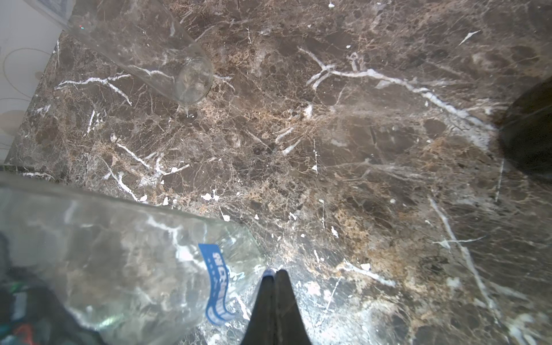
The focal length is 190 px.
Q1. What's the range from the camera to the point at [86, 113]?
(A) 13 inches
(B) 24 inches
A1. A

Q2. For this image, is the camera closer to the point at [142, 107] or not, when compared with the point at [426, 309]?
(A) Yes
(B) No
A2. B

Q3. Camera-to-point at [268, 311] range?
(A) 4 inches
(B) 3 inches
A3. B

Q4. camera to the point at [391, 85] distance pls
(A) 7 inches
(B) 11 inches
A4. A

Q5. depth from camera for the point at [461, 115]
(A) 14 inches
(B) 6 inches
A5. B

